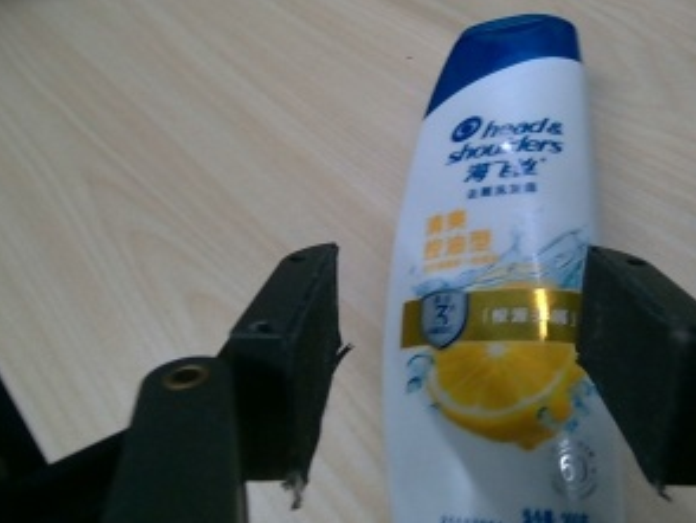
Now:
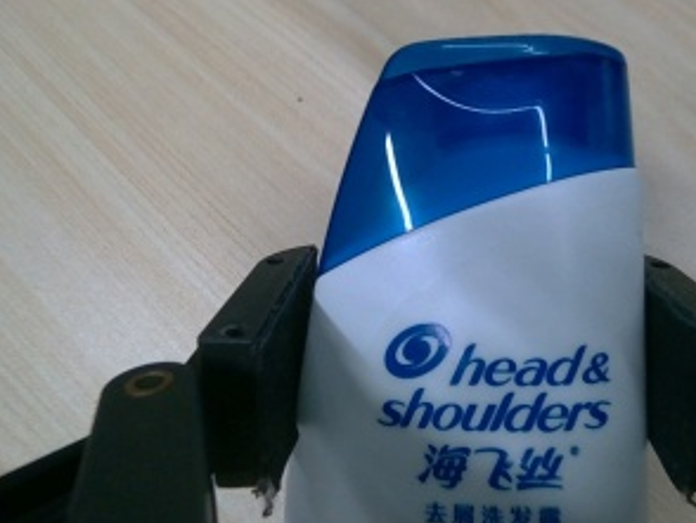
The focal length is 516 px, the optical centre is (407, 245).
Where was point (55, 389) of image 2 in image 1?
[239, 243]
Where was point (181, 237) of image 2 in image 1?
[327, 145]
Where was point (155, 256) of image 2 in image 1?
[309, 158]
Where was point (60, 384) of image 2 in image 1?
[242, 240]
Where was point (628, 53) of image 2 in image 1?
[645, 10]
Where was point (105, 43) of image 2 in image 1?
[275, 38]
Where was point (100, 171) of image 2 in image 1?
[271, 111]
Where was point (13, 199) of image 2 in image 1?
[212, 133]
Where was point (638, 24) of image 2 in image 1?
out of view
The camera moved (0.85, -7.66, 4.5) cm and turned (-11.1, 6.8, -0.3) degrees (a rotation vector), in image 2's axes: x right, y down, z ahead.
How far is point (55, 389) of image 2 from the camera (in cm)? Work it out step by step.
In image 1: (239, 243)
Lens distortion: small
With the camera's turn undone = (239, 243) rotated by (11.1, -6.8, 0.3) degrees = (164, 138)
Shift in y = 138 - 389 = -251 px
Pixels from centre = 138 - 245 = -107 px
Depth = (focal length × move down - pixels from centre × move ahead) / shift = (516 × (-7.66) - (-107) × 4.5) / (-251) = (-3952.56 - (-481.5)) / (-251) = -3471.06 / (-251) = 13.8 cm
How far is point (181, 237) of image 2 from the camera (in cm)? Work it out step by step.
In image 1: (327, 145)
Lens distortion: small
With the camera's turn undone = (327, 145) rotated by (11.1, -6.8, 0.3) degrees = (257, 31)
Shift in y = 31 - 237 = -206 px
Pixels from centre = 31 - 245 = -214 px
Depth = (focal length × move down - pixels from centre × move ahead) / shift = (516 × (-7.66) - (-214) × 4.5) / (-206) = (-3952.56 - (-963)) / (-206) = -2989.56 / (-206) = 14.5 cm
